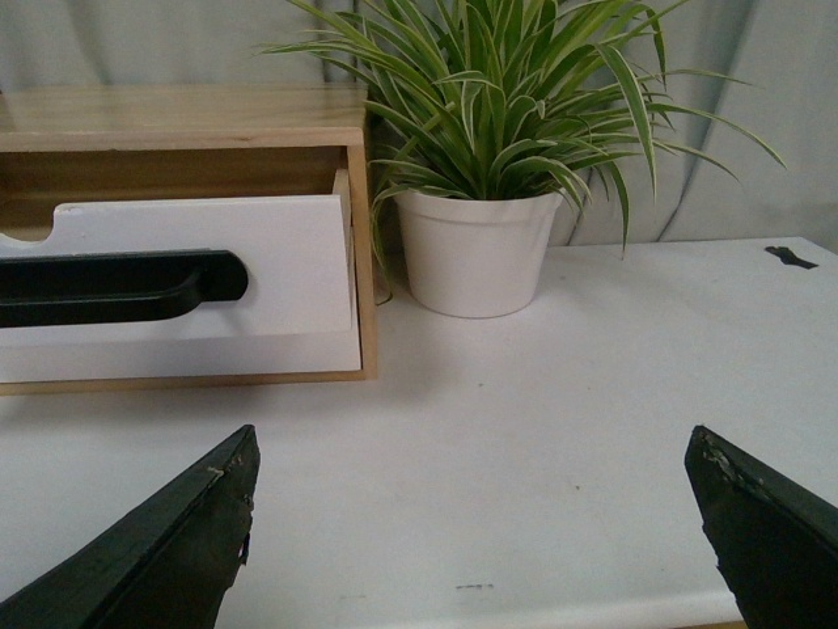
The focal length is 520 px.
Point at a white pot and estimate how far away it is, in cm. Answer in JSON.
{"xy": [474, 249], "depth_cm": 47.9}
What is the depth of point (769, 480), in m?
0.082
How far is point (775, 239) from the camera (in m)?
0.704
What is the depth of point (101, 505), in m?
0.337
